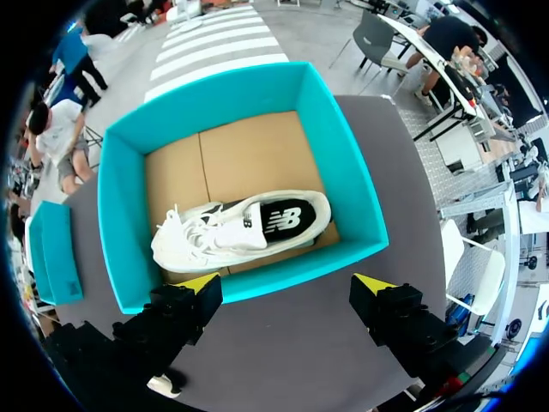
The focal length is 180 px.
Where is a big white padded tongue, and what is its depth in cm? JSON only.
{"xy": [243, 231], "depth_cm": 20.3}
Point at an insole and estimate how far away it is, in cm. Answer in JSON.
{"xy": [286, 218], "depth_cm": 27.2}
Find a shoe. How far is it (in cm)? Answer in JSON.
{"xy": [216, 235], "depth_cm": 21.3}
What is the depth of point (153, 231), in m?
0.28
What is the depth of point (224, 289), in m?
0.19
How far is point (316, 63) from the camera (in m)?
1.36
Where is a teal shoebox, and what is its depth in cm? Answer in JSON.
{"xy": [249, 92], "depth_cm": 25.4}
